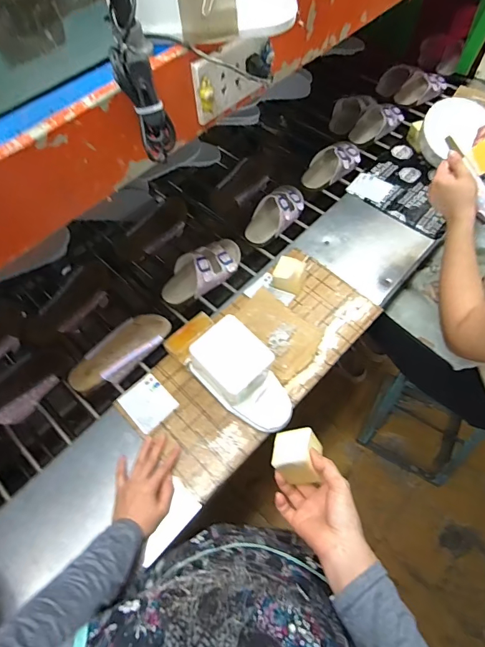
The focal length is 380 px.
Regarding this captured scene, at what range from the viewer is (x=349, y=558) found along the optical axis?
0.403m

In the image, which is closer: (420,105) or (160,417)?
(160,417)

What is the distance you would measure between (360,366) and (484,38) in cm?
112.9

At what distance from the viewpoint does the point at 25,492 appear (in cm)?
63.7

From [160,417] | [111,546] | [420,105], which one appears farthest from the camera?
[420,105]

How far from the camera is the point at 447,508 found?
132.2 centimetres

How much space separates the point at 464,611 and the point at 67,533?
1263 mm

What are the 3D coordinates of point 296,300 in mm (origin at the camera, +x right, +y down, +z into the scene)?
(112, -47, 798)

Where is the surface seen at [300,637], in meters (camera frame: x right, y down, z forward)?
(0.038, 0.208, 0.254)

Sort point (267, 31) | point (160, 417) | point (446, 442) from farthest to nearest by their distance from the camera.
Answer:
point (446, 442), point (160, 417), point (267, 31)

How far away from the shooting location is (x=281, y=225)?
92.5cm

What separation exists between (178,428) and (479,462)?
116.9cm

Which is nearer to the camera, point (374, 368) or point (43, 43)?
point (43, 43)

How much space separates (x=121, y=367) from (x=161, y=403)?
4.86 inches

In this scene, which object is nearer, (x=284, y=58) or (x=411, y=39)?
(x=284, y=58)

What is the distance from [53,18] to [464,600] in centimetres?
166.2

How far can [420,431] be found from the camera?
1418 millimetres

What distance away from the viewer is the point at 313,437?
0.494 metres

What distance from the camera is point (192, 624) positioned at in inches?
9.92

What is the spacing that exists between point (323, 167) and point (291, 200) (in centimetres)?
16.6

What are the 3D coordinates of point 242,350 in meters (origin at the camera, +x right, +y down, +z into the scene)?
(-0.001, 0.044, 0.618)

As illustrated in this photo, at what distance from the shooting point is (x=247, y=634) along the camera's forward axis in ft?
0.841

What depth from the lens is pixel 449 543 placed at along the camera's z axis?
1.279 m
